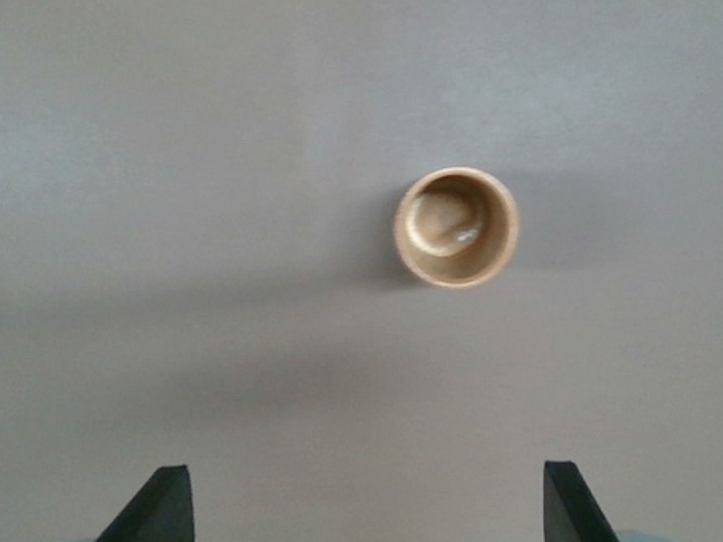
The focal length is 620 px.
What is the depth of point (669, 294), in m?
0.537
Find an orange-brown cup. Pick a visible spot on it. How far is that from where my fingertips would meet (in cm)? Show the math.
Where the fingertips would meet: pixel (368, 476), depth ≈ 16.4 cm
Orange-brown cup: pixel (456, 218), depth ≈ 51.8 cm
Ahead = object depth - fingertip depth = 51.8 - 16.4 = 35.4 cm
Right of the fingertips ≈ 5.1 cm
Down from the fingertips ≈ -8.8 cm
Distance = √(ahead² + right² + down²) = √(35.4² + 5.1² + (-8.8)²) = 36.8 cm
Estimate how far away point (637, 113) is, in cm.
51.9
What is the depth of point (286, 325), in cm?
54.1
